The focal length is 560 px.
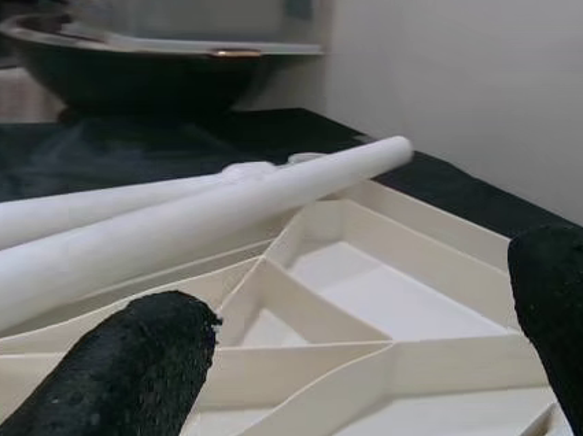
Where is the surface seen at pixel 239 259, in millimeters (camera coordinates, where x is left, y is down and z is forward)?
(34, 29, 364)

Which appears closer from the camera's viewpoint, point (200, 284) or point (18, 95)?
point (200, 284)

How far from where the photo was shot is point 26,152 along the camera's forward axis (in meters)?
0.54

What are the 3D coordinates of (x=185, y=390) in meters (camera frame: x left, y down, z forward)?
(0.017, 0.028, 0.088)

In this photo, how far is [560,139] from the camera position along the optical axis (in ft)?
1.71

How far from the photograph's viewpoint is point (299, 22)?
74.7cm

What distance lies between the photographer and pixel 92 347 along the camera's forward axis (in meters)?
0.07

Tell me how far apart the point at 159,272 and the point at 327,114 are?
51.0 cm

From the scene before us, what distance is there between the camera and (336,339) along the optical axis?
0.28m

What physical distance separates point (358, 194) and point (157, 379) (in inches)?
15.27

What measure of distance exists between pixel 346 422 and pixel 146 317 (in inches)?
6.97

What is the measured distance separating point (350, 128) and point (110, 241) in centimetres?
49.9

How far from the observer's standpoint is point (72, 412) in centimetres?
6.2

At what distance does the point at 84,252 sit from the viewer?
286 millimetres

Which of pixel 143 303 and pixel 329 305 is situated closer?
pixel 143 303

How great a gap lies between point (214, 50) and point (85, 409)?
0.64m

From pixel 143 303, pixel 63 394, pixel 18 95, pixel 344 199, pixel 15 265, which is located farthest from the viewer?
pixel 18 95

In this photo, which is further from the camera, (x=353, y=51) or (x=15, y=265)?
(x=353, y=51)

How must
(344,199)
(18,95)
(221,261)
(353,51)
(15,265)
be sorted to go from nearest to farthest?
(15,265) < (221,261) < (344,199) < (353,51) < (18,95)

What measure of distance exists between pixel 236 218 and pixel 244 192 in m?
0.02

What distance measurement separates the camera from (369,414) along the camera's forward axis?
0.24 metres

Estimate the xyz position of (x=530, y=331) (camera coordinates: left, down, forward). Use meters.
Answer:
(-0.042, 0.020, 0.091)

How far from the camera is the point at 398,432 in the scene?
0.23 m
